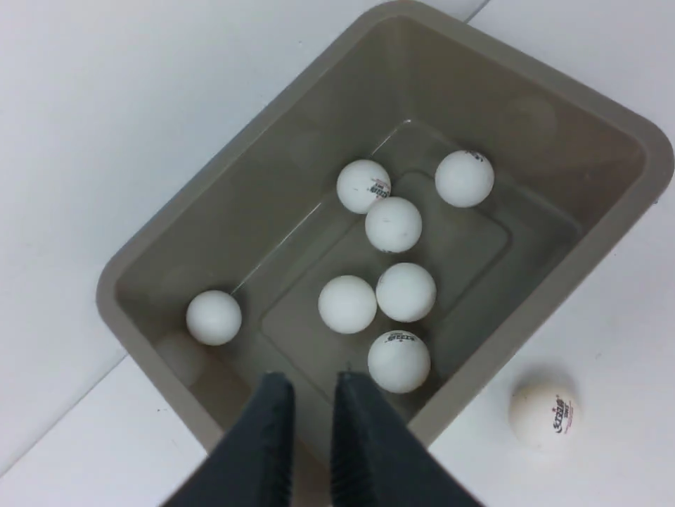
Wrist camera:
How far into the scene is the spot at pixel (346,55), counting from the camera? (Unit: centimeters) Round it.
43
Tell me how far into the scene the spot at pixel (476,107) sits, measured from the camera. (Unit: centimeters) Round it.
44
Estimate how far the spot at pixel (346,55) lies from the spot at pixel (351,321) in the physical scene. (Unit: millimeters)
177
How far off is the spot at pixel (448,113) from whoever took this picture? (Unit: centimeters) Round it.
47
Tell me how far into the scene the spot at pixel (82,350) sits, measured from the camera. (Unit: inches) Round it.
18
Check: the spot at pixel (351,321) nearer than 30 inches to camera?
yes
